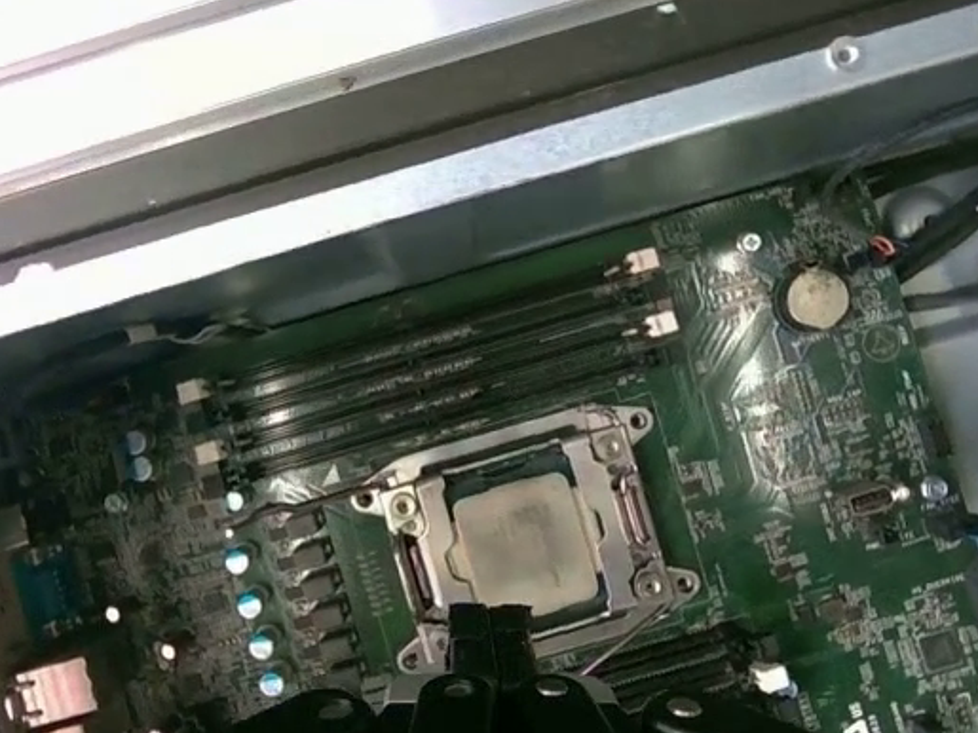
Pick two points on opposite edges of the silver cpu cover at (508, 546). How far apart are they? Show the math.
Physical size ≈ 8.2 cm
Edge pixels: (404, 577), (646, 507)
Apparent size = √((646 - 404)² + (577 - 507)²) = 252 px
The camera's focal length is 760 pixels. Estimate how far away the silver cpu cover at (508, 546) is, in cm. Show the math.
Distance = focal length × physical size / apparent size = 760 × 8.2 / 252 = 24.7 cm
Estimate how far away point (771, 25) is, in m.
0.101
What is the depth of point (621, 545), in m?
0.241
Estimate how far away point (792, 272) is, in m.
0.246
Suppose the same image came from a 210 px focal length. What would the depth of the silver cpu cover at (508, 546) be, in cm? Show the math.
Distance = focal length × physical size / apparent size = 210 × 8.2 / 252 = 6.8 cm
